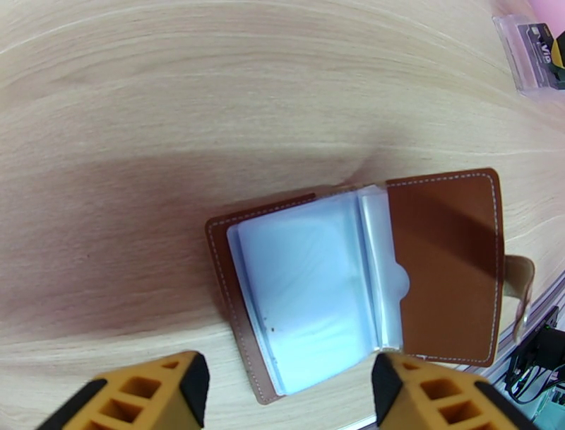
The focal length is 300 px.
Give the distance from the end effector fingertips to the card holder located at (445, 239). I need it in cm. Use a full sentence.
The card holder located at (445, 239) sits 8.7 cm from the gripper's fingertips.
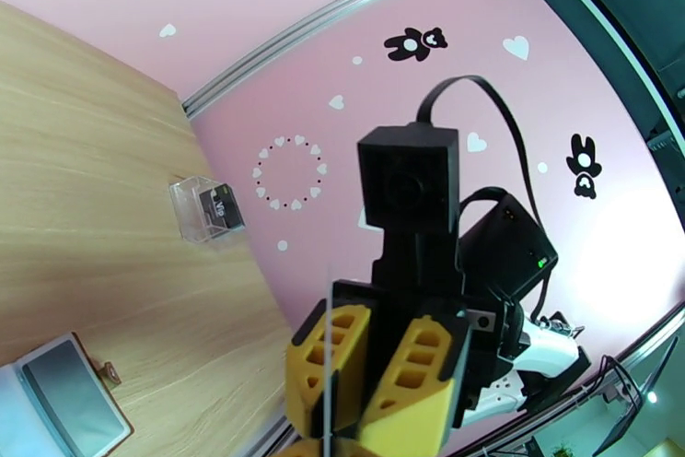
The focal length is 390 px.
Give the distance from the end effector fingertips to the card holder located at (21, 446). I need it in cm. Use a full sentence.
The card holder located at (21, 446) sits 23.3 cm from the gripper's fingertips.
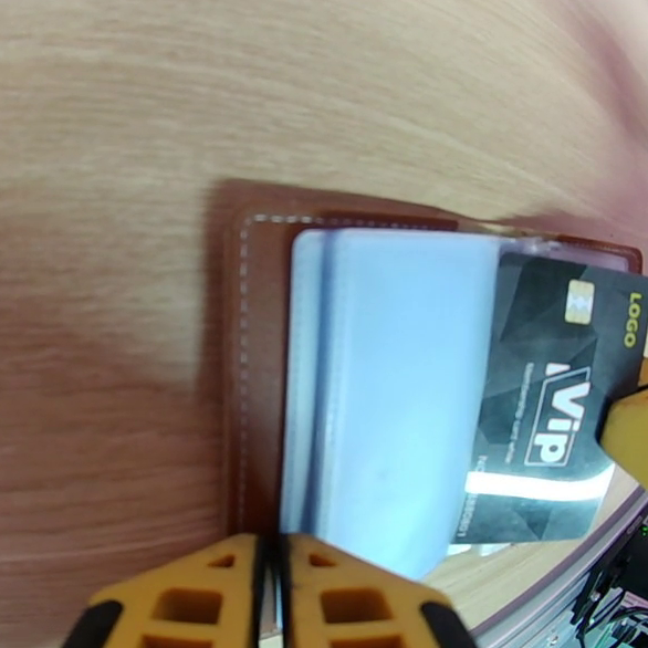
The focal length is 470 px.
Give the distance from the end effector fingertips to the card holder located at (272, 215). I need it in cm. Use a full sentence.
The card holder located at (272, 215) sits 6.7 cm from the gripper's fingertips.
